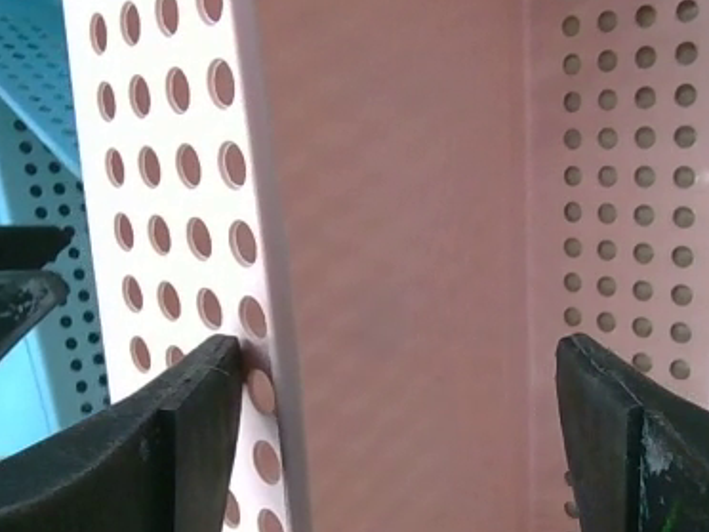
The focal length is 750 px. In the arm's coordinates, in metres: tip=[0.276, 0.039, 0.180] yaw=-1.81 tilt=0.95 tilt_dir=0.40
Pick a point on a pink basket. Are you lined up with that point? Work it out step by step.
Pink basket: at (403, 84)
Going straight down, the gripper lands at: (695, 244)
Gap right in the picture: about -0.074 m
Gap up in the picture: about 0.057 m
Picture right, in the arm's axes = (cos(yaw), sin(yaw)) = (cos(-1.81), sin(-1.81)) = (-0.237, -0.972)
Picture up, in the arm's axes = (-sin(yaw), cos(yaw)) = (0.972, -0.237)
Move = gap right * picture right + gap up * picture up = -0.074 * (-0.237, -0.972) + 0.057 * (0.972, -0.237) = (0.073, 0.058) m
Goal = tip + move = (0.276, 0.039) + (0.073, 0.058) = (0.349, 0.097) m
Length of the move = sqrt(0.073^2 + 0.058^2) = 0.093 m
Lined up (within 0.02 m)? 0.093 >= 0.02, so no
